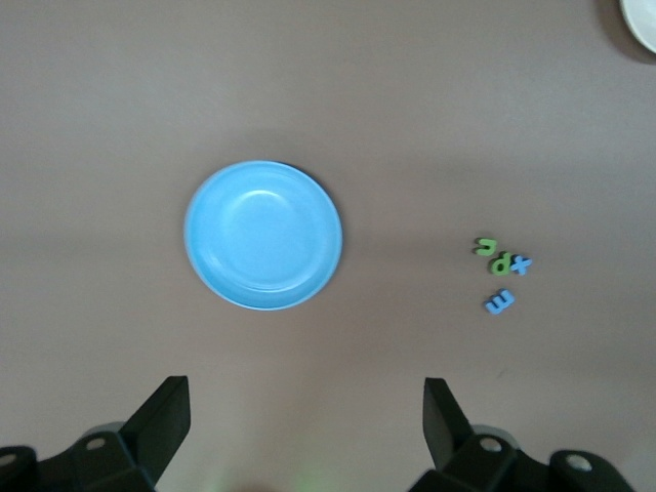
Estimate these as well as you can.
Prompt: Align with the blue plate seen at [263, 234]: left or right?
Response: left

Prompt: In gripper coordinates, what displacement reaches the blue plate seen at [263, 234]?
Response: 81mm to the left / 51mm up / 376mm forward

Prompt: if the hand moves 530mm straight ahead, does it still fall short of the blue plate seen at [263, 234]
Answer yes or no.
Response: No

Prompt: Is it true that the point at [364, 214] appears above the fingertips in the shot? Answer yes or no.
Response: Yes

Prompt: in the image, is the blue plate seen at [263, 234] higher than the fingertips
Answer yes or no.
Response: Yes

